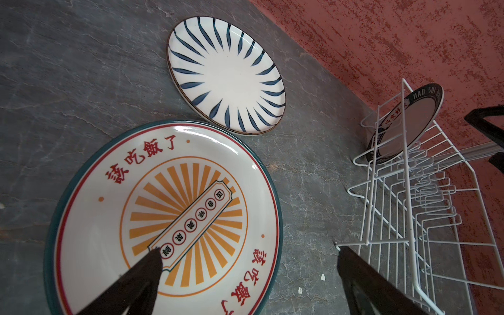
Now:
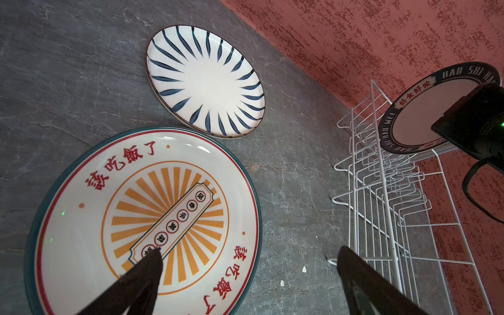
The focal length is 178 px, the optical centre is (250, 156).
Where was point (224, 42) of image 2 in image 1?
[245, 34]
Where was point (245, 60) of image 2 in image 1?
[266, 54]
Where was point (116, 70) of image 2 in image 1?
[138, 61]
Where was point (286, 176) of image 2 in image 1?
[305, 177]
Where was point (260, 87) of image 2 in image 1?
[280, 82]
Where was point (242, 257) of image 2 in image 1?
[262, 262]
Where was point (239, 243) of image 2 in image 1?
[258, 246]
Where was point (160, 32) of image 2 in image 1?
[181, 23]
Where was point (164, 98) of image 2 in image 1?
[184, 90]
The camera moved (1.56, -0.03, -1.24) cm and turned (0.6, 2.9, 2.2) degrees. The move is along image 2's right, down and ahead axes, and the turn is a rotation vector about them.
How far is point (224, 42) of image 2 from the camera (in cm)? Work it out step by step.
In image 1: (245, 34)
Lens distortion: small, but non-square pixels can throw off triangulation
Depth ~ 34.1 cm
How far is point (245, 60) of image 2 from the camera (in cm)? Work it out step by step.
In image 1: (266, 54)
Lens distortion: small, but non-square pixels can throw off triangulation
Depth ~ 35.4 cm
